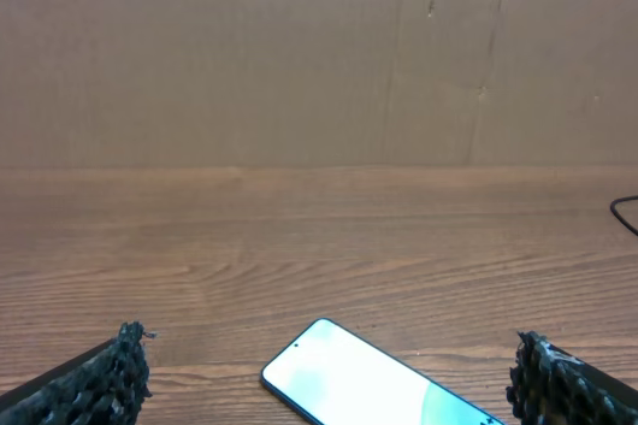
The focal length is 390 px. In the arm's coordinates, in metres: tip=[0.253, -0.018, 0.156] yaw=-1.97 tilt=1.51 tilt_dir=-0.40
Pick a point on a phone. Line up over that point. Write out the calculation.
Phone: at (347, 385)
Spot straight below the gripper: below the picture
Error right in the picture ~ 0.018 m
Error up in the picture ~ 0.113 m
Picture right, in the arm's axes = (cos(yaw), sin(yaw)) = (cos(-1.97), sin(-1.97)) = (-0.389, -0.921)
Picture up, in the arm's axes = (-sin(yaw), cos(yaw)) = (0.921, -0.389)
Move = error right * picture right + error up * picture up = 0.018 * (-0.389, -0.921) + 0.113 * (0.921, -0.389) = (0.097, -0.061) m
New position = tip + move = (0.253, -0.018) + (0.097, -0.061) = (0.350, -0.079) m
Distance to move = sqrt(0.097**2 + (-0.061)**2) = 0.115 m
Already lined up (within 0.02 m)? 0.115 >= 0.02, so no
